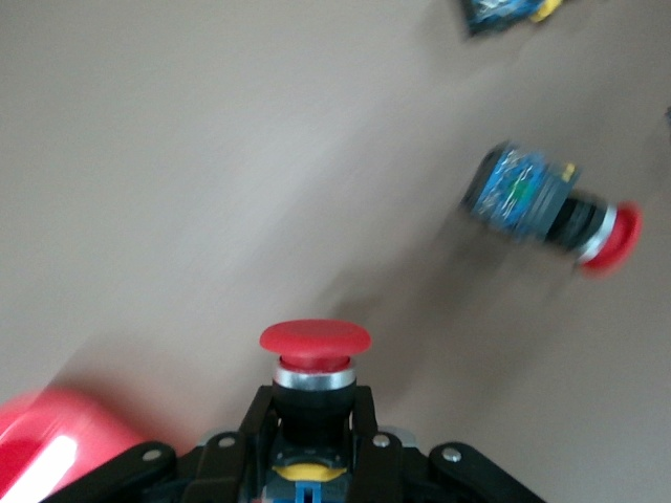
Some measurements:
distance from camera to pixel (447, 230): 0.223 meters.
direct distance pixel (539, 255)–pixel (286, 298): 0.143 meters.
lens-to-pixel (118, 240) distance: 0.225 meters.
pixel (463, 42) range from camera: 0.211 meters.
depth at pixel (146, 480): 0.101 meters.
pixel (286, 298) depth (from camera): 0.229 meters.
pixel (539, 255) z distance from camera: 0.226 meters.
